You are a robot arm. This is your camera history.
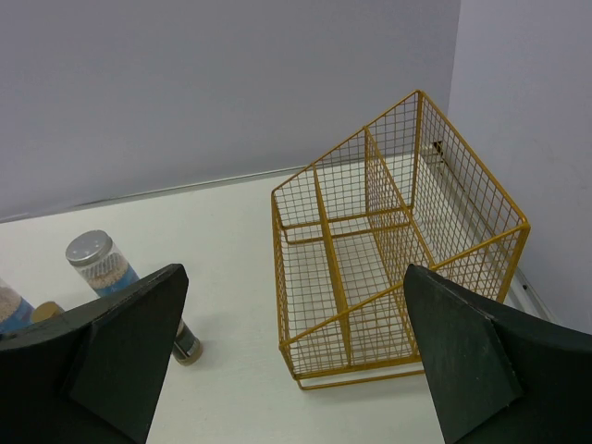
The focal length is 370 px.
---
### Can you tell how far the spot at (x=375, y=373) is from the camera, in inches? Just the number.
17.3

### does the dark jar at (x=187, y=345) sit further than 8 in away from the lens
yes

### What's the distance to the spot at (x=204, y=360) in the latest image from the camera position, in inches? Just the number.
19.4

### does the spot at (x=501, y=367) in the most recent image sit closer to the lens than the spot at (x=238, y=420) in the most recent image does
yes

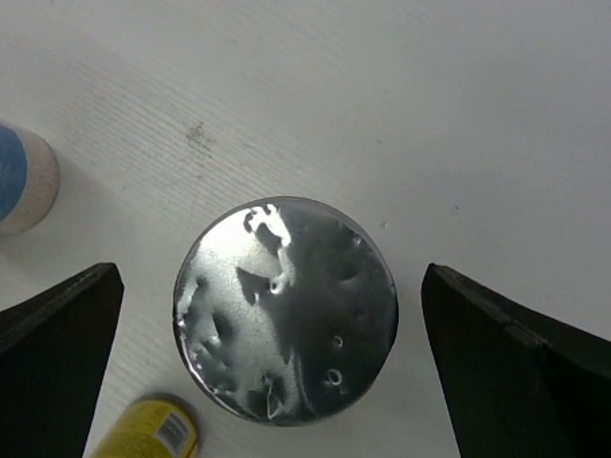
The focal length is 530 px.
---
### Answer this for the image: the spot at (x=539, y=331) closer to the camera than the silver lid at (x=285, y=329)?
yes

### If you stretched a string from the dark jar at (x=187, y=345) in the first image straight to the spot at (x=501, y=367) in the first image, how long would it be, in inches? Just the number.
18.0

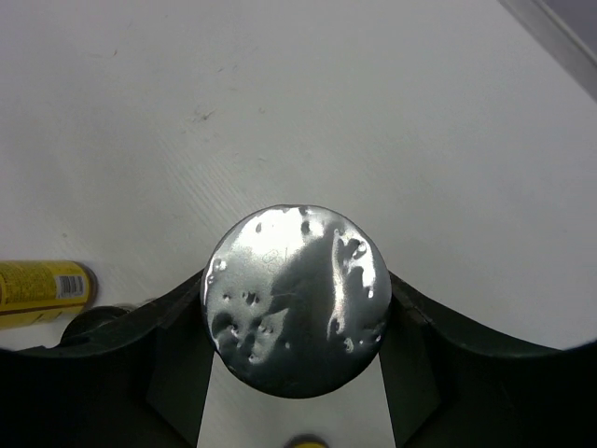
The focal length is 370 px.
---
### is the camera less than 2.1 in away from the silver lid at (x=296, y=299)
no

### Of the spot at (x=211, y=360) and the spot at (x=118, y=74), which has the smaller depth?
spot at (x=211, y=360)

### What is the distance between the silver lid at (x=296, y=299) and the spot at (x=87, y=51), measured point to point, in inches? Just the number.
12.3

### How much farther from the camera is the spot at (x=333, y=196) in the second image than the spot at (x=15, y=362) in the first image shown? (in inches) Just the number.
8.6

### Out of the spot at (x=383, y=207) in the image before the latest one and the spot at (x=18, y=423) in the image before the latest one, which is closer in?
spot at (x=18, y=423) in the image before the latest one

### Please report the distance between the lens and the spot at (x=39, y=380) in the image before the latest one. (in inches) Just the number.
3.9

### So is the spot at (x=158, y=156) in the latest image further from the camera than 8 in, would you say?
yes

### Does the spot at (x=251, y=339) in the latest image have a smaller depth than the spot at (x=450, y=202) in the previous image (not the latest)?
yes

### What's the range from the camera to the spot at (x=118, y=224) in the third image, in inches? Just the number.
11.3

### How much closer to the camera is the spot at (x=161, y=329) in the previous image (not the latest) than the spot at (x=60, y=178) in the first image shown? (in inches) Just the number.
21.1

